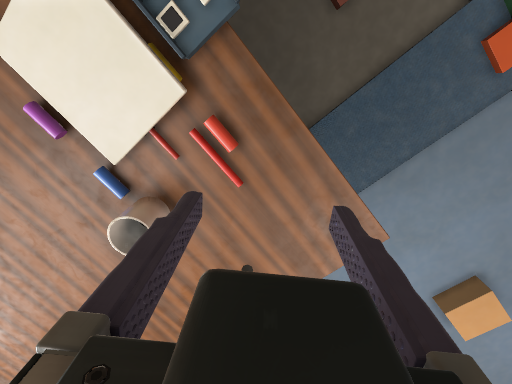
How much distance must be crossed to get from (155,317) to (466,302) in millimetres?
1524

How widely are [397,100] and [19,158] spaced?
50.45 inches

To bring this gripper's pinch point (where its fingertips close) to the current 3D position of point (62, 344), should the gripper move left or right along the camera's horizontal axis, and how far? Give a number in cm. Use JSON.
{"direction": "left", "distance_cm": 5.3}

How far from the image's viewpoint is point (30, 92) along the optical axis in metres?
0.495

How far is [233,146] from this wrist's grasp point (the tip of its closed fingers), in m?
0.340

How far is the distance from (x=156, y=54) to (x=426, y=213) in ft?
4.521

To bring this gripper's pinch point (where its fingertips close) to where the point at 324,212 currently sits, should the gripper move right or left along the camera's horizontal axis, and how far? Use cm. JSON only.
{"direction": "right", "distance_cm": 13.8}

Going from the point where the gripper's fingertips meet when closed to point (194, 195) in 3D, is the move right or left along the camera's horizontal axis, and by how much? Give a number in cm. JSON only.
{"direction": "left", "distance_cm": 4.3}

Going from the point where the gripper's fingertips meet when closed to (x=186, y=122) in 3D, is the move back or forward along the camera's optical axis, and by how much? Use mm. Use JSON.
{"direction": "forward", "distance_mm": 335}

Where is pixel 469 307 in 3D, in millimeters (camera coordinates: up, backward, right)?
(-596, -1371, 1103)

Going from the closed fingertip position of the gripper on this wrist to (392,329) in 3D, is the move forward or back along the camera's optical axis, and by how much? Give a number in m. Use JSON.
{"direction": "back", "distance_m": 0.083}

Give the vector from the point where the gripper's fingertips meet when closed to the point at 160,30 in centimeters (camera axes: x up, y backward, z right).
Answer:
(26.6, -24.9, -15.7)

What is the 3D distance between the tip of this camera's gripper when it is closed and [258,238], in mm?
432

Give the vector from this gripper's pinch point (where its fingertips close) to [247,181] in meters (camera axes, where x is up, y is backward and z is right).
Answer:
(0.033, -0.373, -0.024)

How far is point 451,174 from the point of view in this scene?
1238 millimetres

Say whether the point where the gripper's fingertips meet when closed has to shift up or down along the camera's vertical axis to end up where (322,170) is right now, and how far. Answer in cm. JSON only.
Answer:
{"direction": "up", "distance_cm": 5.4}

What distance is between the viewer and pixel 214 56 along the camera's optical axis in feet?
1.506

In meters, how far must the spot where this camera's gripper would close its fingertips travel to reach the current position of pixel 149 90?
0.388

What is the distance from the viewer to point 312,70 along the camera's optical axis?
1.129 meters

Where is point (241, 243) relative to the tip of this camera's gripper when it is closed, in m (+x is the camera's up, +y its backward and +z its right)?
(-0.104, -0.429, -0.039)
